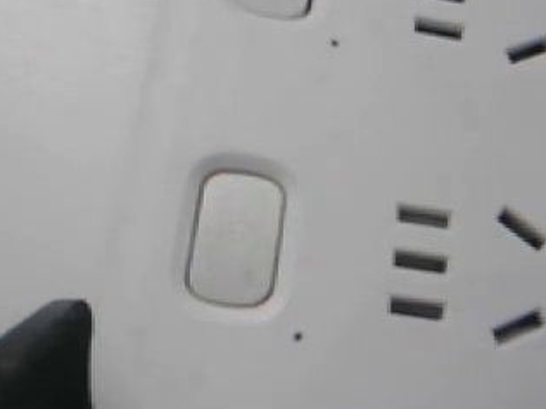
Is distance camera to the power strip seen at (355, 144) smaller than 5 centimetres?

nope

How far off is the surface at (529, 16) from the surface at (111, 377) in cm? Round it. Say it as you would aloud.

eight centimetres

Which object, the surface at (173, 313) or the surface at (101, 140), has more distance to the camera?

the surface at (101, 140)

